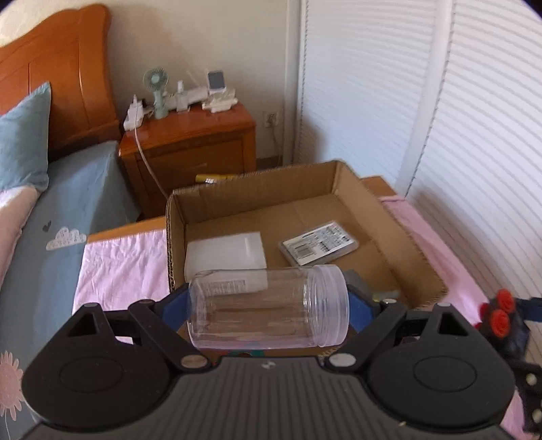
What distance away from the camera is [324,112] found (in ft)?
3.166

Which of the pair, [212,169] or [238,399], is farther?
[212,169]

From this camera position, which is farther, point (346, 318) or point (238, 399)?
point (346, 318)

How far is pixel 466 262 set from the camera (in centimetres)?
45.0

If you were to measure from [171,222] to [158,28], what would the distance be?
0.978m

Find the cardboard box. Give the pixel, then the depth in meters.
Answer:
(417, 250), 0.230 meters

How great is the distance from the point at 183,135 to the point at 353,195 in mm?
603

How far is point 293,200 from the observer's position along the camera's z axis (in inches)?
14.95

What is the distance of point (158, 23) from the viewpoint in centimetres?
69.9

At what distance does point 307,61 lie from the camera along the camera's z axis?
3.114 feet

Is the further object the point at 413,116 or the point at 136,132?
the point at 136,132

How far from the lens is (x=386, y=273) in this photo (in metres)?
0.277

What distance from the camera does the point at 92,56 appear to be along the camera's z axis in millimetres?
578

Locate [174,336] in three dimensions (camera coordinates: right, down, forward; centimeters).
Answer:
(-3.0, 3.5, 7.1)

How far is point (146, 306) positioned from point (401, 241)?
0.841ft

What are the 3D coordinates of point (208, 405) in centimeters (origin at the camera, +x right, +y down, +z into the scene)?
(-1.3, 3.8, 4.3)

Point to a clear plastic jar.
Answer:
(269, 306)

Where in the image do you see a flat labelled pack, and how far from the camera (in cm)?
(318, 243), 29.8 cm

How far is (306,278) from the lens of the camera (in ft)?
0.417

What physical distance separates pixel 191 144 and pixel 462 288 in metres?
0.801

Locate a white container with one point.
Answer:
(225,255)
